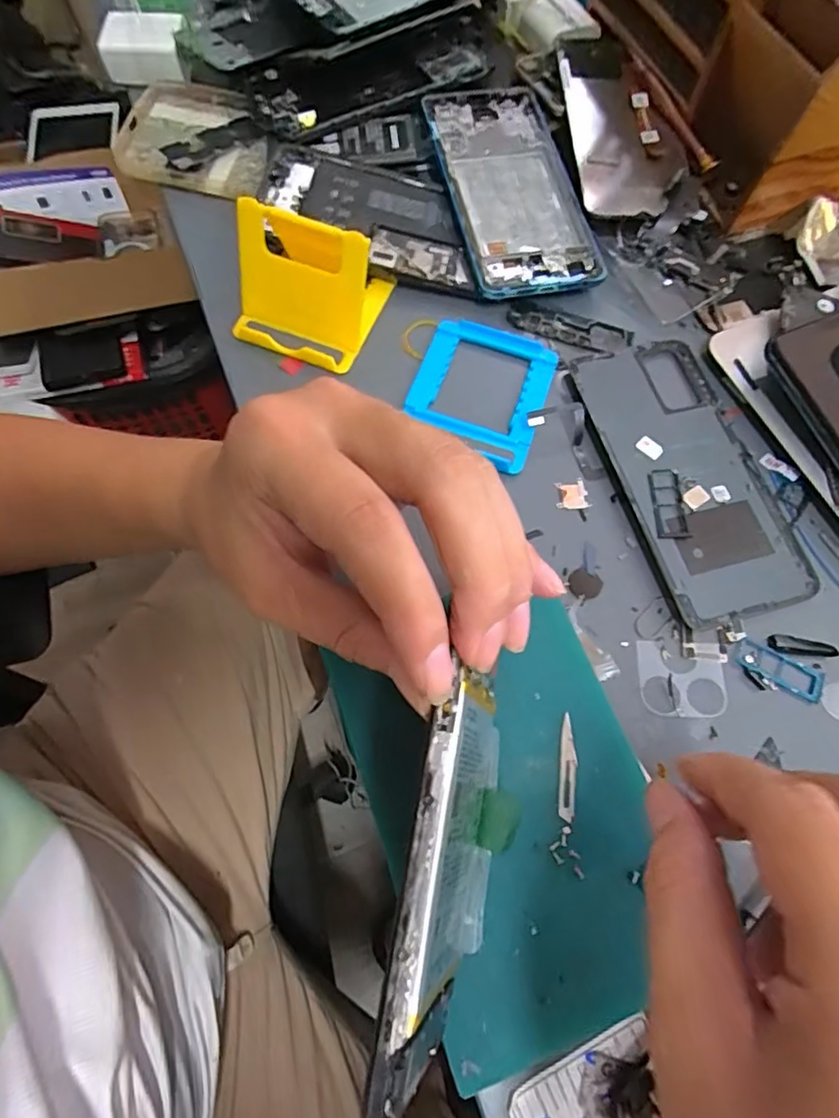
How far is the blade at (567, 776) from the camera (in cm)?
22.0
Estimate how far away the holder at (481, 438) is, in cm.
29.8
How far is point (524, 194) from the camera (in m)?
0.331
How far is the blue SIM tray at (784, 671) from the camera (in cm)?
25.2
